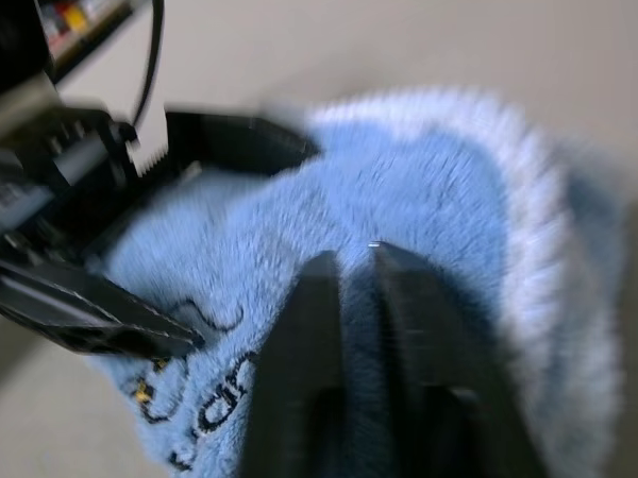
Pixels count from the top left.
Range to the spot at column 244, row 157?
approximately 164 mm
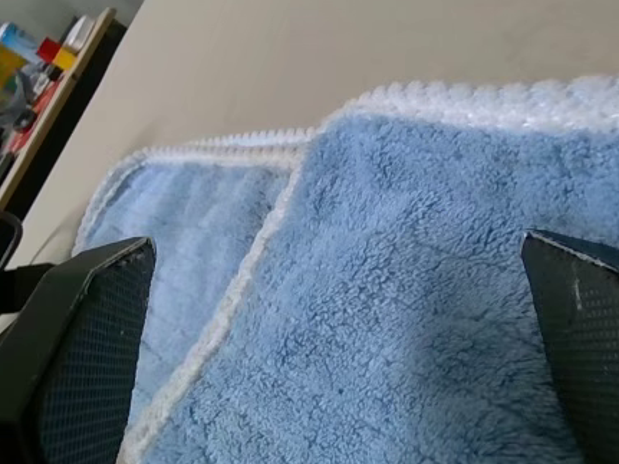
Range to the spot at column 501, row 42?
approximately 155 mm
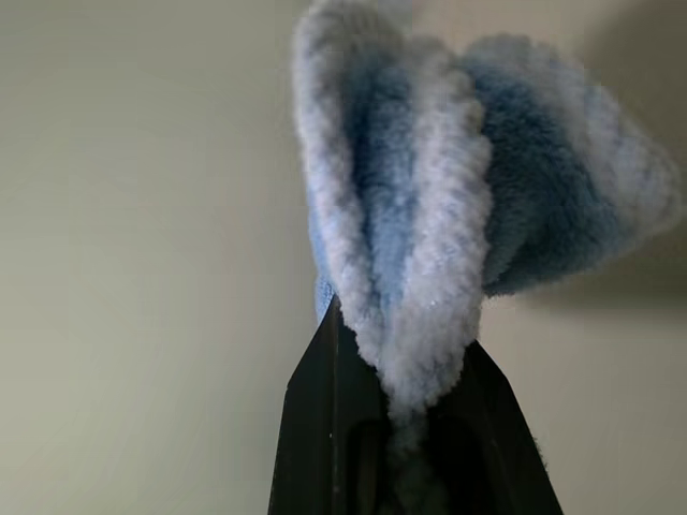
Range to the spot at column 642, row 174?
approximately 68 mm
